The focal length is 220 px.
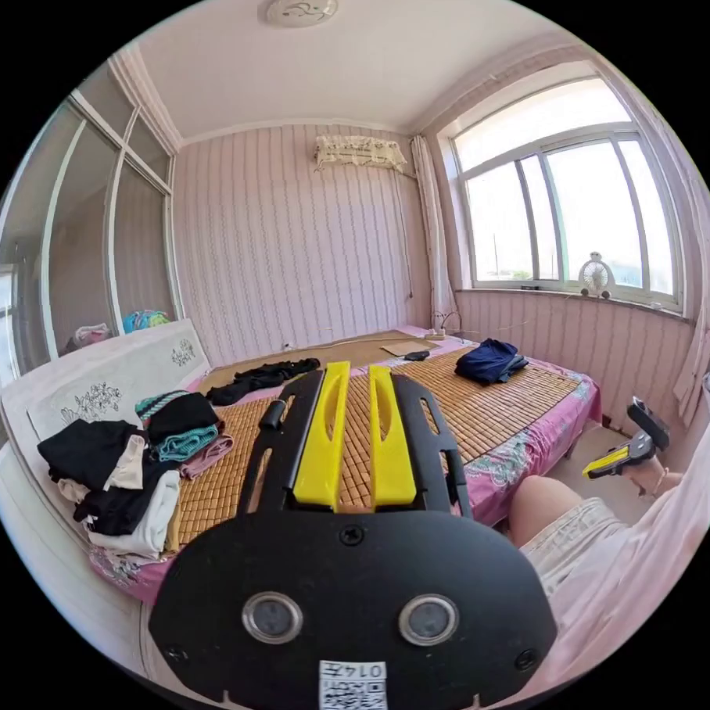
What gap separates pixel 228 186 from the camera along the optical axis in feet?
5.20

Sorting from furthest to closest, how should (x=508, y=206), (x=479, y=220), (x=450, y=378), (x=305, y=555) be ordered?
(x=479, y=220)
(x=508, y=206)
(x=450, y=378)
(x=305, y=555)

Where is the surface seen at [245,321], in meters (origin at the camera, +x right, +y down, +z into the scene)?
(-1.090, -0.336, 2.037)

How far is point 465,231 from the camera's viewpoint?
7.075ft

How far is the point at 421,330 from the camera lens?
2.27m

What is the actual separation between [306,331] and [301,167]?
1.77m

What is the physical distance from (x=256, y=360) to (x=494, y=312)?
2.48 m

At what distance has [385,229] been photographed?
2.29 m

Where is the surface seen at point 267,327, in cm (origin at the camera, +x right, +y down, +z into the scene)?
(-89.4, -28.5, 213.0)

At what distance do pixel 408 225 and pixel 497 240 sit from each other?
1.05 meters

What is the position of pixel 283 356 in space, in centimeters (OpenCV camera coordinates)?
(-70.2, 1.7, 209.6)

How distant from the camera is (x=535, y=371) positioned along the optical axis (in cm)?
103.1

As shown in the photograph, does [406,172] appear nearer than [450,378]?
No

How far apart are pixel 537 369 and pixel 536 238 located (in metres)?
1.37

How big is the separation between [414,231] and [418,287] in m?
0.71

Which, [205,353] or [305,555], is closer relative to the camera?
[305,555]

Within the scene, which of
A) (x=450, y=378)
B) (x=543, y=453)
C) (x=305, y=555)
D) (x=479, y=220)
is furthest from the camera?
(x=479, y=220)

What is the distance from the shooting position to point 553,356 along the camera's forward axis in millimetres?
1434

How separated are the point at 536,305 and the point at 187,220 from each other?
3.34 m

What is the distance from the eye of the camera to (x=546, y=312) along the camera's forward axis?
141.3cm

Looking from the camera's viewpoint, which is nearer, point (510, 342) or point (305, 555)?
point (305, 555)

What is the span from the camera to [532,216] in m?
1.40

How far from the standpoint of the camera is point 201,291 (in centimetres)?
179.5
